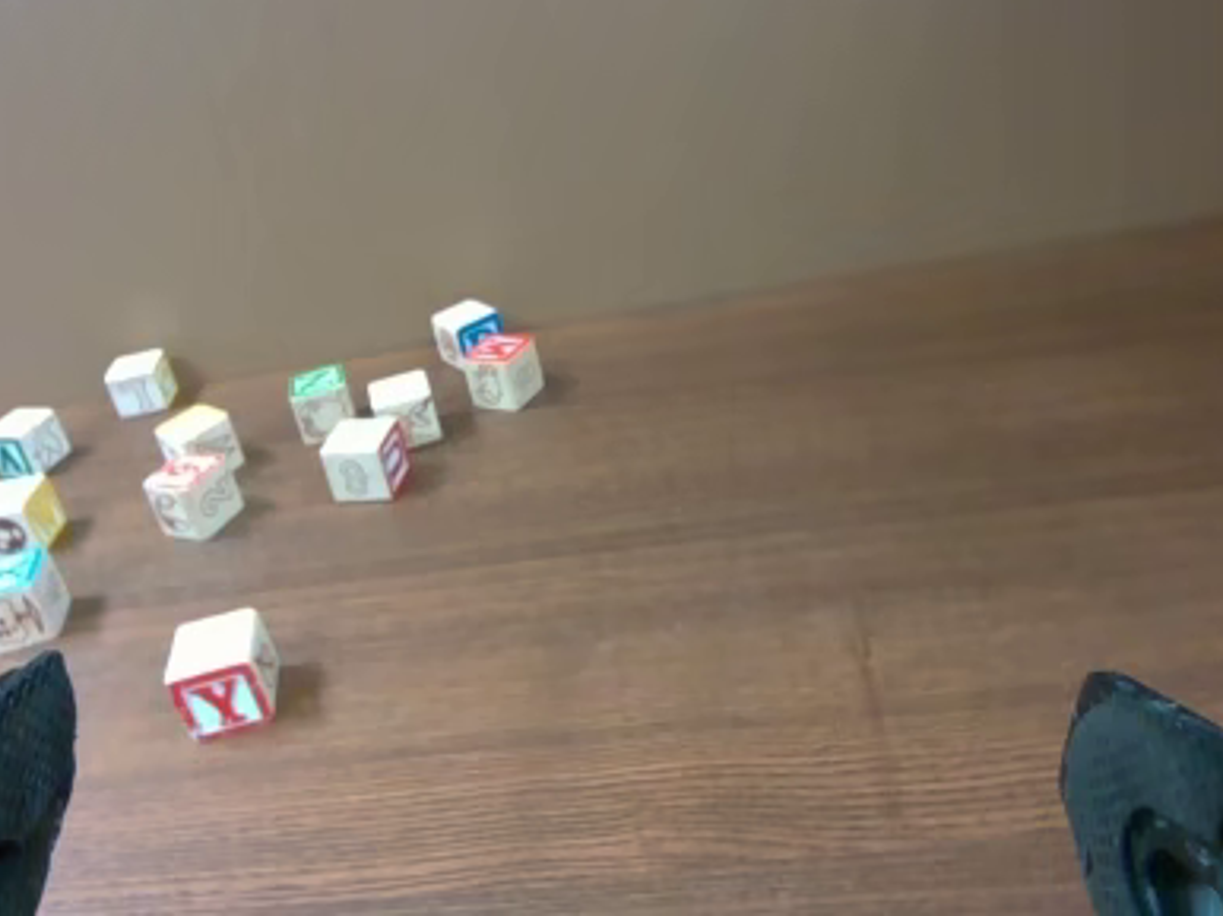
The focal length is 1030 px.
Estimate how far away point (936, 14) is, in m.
0.56
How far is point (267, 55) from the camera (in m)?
0.58
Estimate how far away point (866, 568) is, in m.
0.39
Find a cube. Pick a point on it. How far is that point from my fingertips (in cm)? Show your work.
Where the fingertips would meet: pixel (567, 721), depth ≈ 9.5 cm
Cube: pixel (223, 667), depth ≈ 36.1 cm
Forward = object depth - fingertip depth = 36.1 - 9.5 = 26.6 cm
Right of the fingertips ≈ -12.2 cm
Down from the fingertips ≈ 7.9 cm
Distance = √(forward² + right² + down²) = √(26.6² + (-12.2)² + 7.9²) = 30.3 cm
